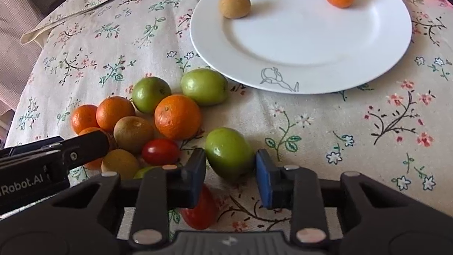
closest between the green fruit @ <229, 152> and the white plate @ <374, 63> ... the green fruit
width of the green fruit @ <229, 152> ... 1.0 in
